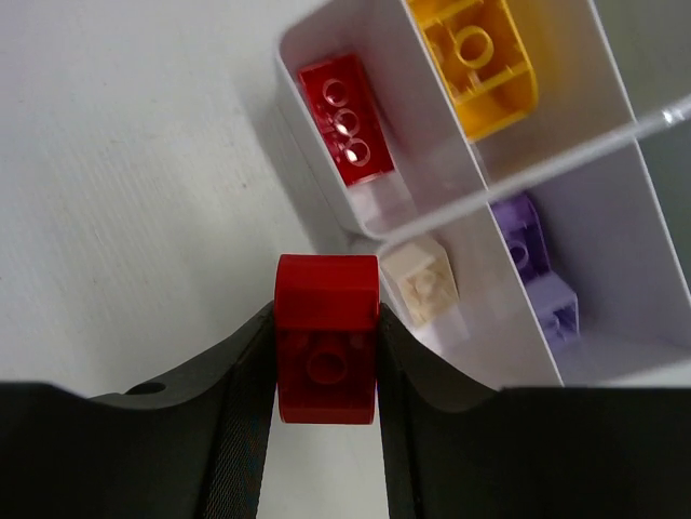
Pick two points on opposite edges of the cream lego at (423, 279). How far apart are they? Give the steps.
Physical size: about 3.1 cm
Edges: (400, 292), (449, 265)
Apparent size = sqrt((449 - 400)^2 + (292 - 265)^2) = 56 px
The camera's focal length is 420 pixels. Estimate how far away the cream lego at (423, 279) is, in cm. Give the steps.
Distance = focal length * physical size / apparent size = 420 * 3.1 / 56 = 23.2 cm
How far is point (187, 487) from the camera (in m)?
0.06
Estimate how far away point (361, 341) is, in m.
0.13
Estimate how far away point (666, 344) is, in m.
0.18
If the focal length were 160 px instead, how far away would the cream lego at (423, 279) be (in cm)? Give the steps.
Distance = focal length * physical size / apparent size = 160 * 3.1 / 56 = 8.9 cm
